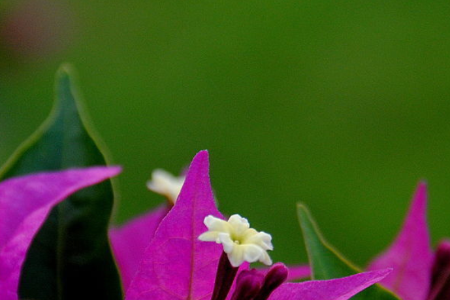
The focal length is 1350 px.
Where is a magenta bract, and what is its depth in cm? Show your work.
Pixel: (134, 241)
Opposite edges: (121, 283), (160, 205)
Apparent size = √((160 - 121)² + (283 - 205)²) = 87 px
Physical size ≈ 1.4 cm
Depth = focal length · physical size / apparent size = 1350 · 1.4 / 87 = 21.7 cm
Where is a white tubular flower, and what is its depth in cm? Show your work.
Pixel: (238, 240)
Opposite edges: (203, 222), (272, 263)
Apparent size = √((272 - 203)² + (263 - 222)²) = 80 px
Physical size ≈ 1.0 cm
Depth = focal length · physical size / apparent size = 1350 · 1.0 / 80 = 16.9 cm
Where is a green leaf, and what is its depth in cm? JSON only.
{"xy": [73, 223], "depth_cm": 19.8}
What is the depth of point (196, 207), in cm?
17.4
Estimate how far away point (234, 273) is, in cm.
17.6
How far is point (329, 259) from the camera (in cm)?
19.0
